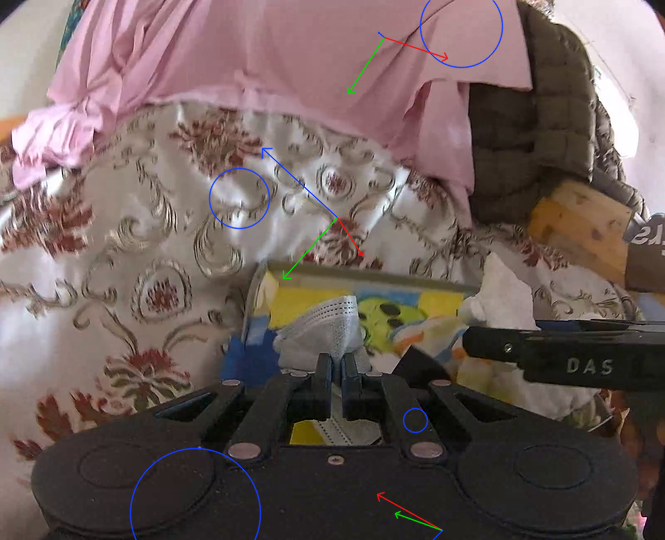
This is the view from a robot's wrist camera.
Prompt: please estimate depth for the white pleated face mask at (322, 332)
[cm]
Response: Around 14.6 cm.

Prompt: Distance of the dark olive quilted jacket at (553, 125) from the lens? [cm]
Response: The depth is 47.2 cm.

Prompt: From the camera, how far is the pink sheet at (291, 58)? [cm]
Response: Roughly 64.3 cm.

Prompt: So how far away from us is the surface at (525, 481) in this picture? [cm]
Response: 4.4 cm, roughly.

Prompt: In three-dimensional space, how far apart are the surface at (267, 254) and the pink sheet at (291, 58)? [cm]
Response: roughly 62.9 cm

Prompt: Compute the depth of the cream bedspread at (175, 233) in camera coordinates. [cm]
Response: Somewhere near 31.1 cm.

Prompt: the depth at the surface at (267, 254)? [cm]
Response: The depth is 35.2 cm.

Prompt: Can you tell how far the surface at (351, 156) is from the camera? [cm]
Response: Around 50.4 cm.

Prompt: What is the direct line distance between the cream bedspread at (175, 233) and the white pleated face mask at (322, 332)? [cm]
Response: Close to 25.4 cm.

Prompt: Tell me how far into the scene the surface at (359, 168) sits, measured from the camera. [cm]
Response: Roughly 48.4 cm.

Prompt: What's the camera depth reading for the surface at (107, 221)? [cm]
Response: Estimated at 27.6 cm.

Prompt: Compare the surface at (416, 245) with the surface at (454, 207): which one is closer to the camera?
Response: The surface at (416, 245) sits closer.

